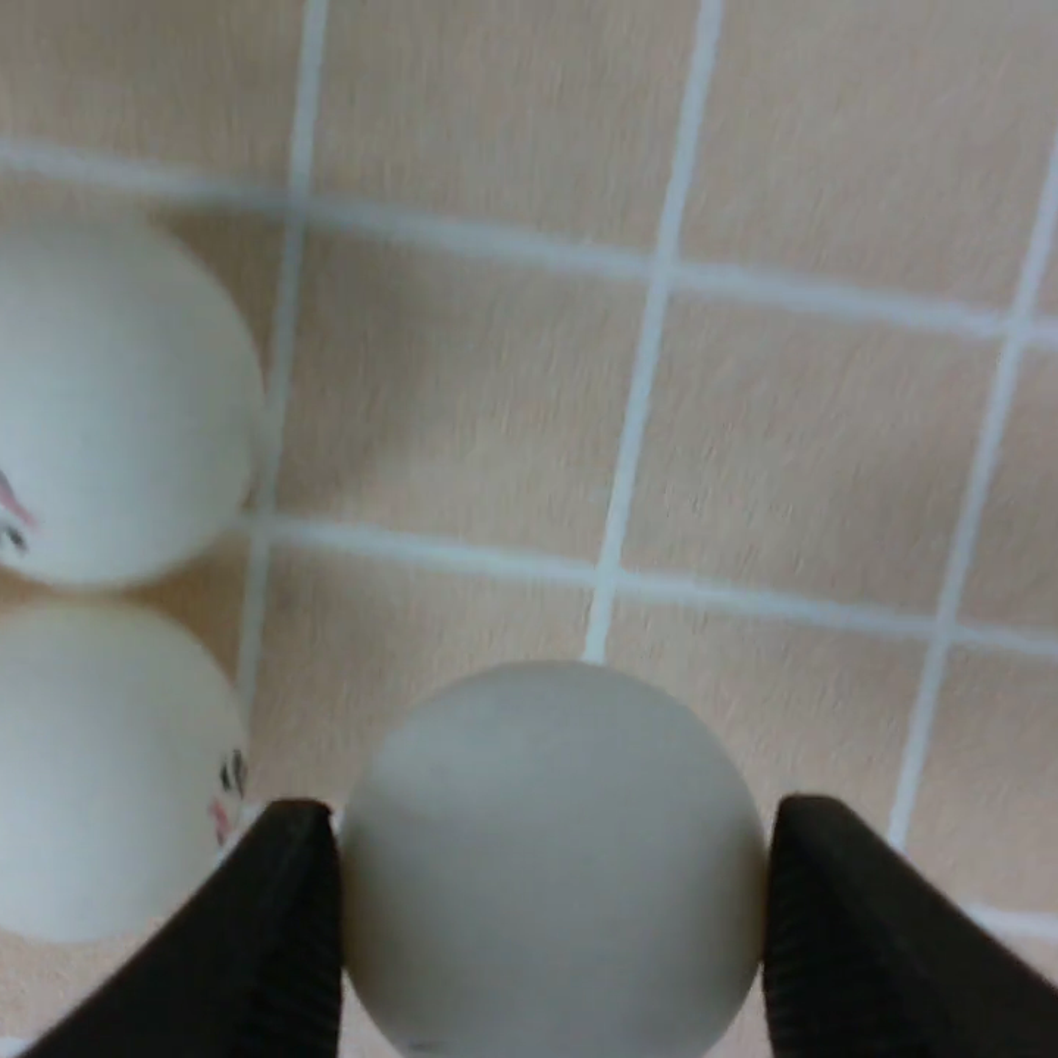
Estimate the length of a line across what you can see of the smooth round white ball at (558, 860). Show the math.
Physical span ≈ 3.5 cm
Edge pixels: (343, 860), (764, 860)
Span in pixels = 764 − 343 = 421 px
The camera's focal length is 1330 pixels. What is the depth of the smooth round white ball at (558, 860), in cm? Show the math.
Distance from the camera = focal length × physical span / span in pixels = 1330 × 3.5 / 421 = 11.1 cm
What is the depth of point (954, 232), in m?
0.17
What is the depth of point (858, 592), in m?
0.19
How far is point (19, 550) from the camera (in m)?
0.15
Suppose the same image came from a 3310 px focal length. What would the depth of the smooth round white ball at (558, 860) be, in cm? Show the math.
Distance from the camera = focal length × physical span / span in pixels = 3310 × 3.5 / 421 = 27.5 cm
